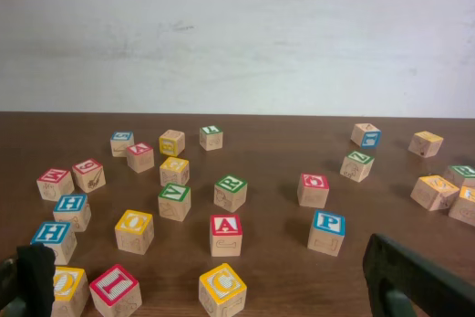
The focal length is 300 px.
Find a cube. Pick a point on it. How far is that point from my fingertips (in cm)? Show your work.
Where the fingertips would meet: pixel (197, 258), depth: about 9.5 cm
Cube: pixel (328, 226), depth: about 30.2 cm
Forward = object depth - fingertip depth = 30.2 - 9.5 = 20.7 cm
Right of the fingertips: about 13.2 cm
Down from the fingertips: about 4.1 cm
Total distance = sqrt(forward^2 + right^2 + down^2) = sqrt(20.7^2 + 13.2^2 + 4.1^2) = 24.9 cm
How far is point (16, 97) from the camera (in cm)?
61.8
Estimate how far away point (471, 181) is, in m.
0.380
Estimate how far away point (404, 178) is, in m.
0.430
